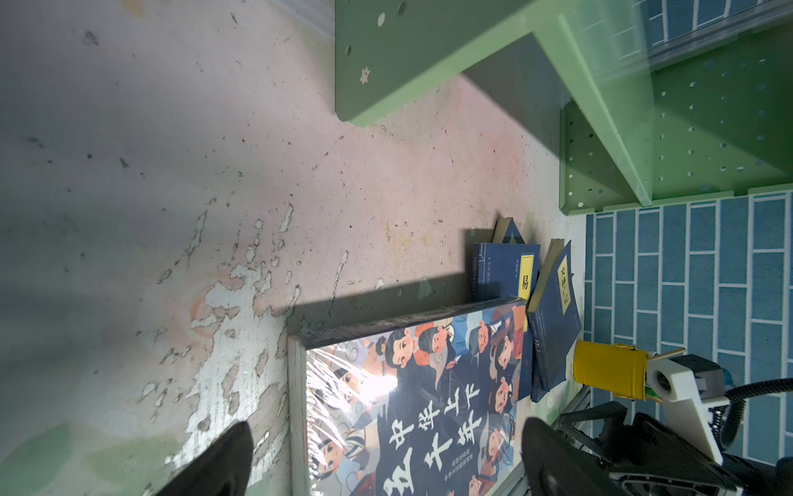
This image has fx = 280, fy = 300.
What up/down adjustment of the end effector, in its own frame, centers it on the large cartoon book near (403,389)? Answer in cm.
Down 6.6 centimetres
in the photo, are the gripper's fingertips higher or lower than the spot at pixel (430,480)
Higher
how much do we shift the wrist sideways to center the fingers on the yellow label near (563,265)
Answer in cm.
Right 25.8 centimetres
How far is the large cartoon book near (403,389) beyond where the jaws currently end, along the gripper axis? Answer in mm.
75 millimetres
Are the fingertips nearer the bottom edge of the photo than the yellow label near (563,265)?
Yes
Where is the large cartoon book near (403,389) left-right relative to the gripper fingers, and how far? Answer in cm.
Right 1.4 centimetres
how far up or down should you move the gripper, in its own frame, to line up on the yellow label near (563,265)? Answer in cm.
Down 8.4 centimetres
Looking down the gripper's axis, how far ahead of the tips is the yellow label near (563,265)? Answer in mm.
293 millimetres
